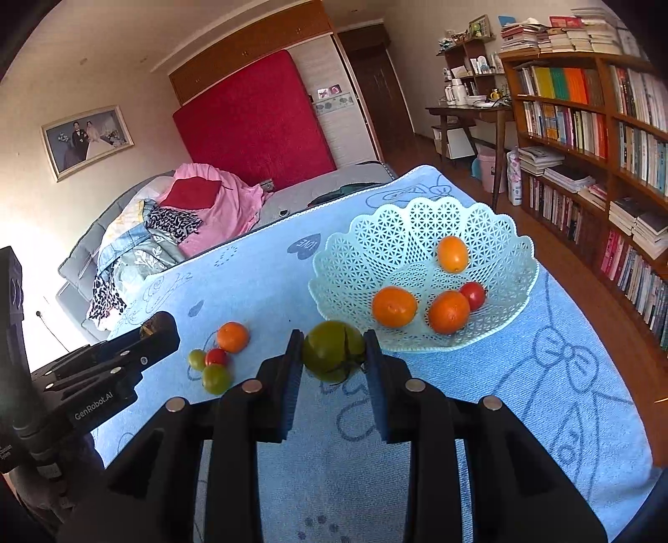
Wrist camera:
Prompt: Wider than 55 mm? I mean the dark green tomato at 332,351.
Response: no

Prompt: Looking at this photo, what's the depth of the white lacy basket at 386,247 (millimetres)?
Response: Measured from the camera, the white lacy basket at 386,247 is 306 mm away.

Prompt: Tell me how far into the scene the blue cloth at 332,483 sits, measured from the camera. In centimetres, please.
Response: The z-distance from the camera to the blue cloth at 332,483 is 14.2 cm.

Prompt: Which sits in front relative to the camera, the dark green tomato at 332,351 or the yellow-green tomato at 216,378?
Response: Looking at the dark green tomato at 332,351 and the yellow-green tomato at 216,378, what sits nearer the lens is the dark green tomato.

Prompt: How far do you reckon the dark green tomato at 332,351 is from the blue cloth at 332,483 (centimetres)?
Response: As the crow flies, the dark green tomato at 332,351 to the blue cloth at 332,483 is 12.5 cm.

